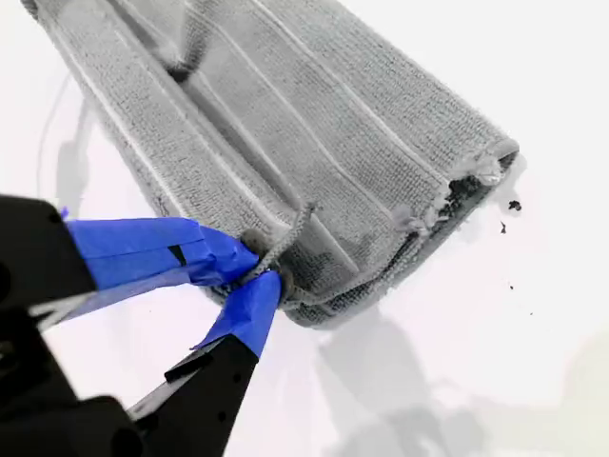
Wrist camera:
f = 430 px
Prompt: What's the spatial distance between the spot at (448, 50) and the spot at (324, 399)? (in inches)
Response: approximately 5.4in

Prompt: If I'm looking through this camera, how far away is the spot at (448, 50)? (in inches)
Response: approximately 5.6in

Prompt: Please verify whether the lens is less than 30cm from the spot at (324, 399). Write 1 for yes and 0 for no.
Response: 1

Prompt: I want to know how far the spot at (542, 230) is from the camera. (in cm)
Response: approximately 13.3cm

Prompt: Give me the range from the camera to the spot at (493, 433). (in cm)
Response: approximately 14.3cm

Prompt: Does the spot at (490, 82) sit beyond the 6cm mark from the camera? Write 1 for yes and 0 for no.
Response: 1

